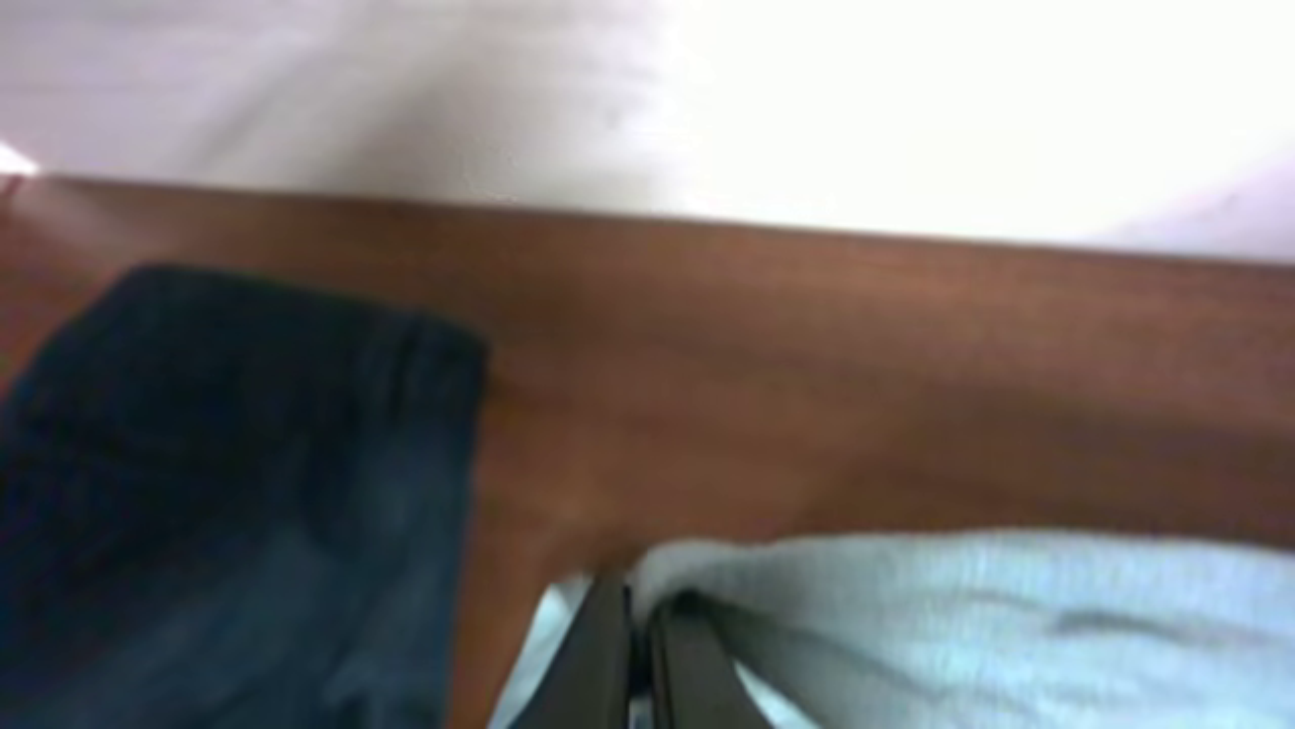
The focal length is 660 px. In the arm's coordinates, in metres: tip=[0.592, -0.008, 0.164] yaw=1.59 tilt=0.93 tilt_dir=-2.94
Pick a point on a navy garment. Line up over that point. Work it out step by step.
Navy garment: at (239, 414)
Spot straight below the gripper: (749, 650)
Gap right in the image ≈ -0.204 m
Gap up in the image ≈ 0.089 m
Image right, in the arm's axes = (cos(yaw), sin(yaw)) = (cos(1.59), sin(1.59)) = (-0.019, 1.000)
Image up, in the arm's axes = (-sin(yaw), cos(yaw)) = (-1.000, -0.019)
Move = gap right · image right + gap up · image up = -0.204 · (-0.019, 1.000) + 0.089 · (-1.000, -0.019) = (-0.085, -0.206) m
New position = tip + move = (0.592, -0.008) + (-0.085, -0.206) = (0.507, -0.214) m
Length of the move = √((-0.085)² + (-0.206)²) = 0.223 m
Lined up before the move (within 0.02 m)? 0.223 ≥ 0.02, so no
